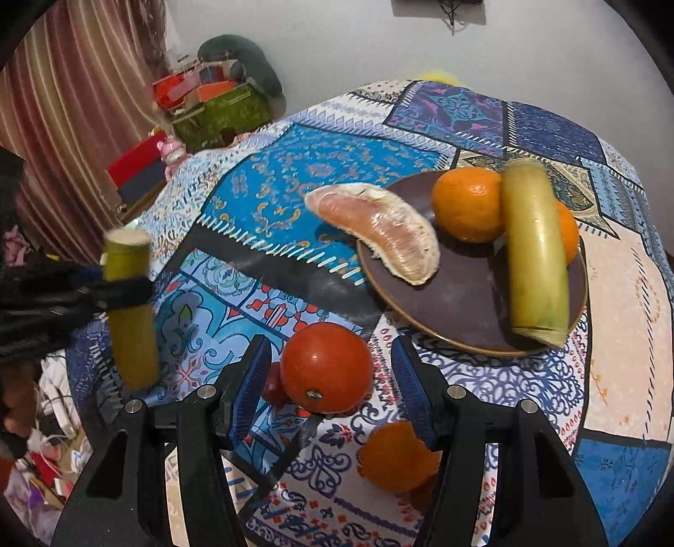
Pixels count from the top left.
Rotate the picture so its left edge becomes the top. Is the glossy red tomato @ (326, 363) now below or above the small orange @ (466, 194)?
Above.

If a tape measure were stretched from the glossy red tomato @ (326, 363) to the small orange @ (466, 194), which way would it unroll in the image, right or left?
Right.

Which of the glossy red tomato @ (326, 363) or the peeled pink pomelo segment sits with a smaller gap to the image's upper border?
The peeled pink pomelo segment.

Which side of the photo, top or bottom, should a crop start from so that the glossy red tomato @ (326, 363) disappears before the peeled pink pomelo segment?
Bottom.

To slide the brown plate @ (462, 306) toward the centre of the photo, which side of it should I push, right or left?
Right.

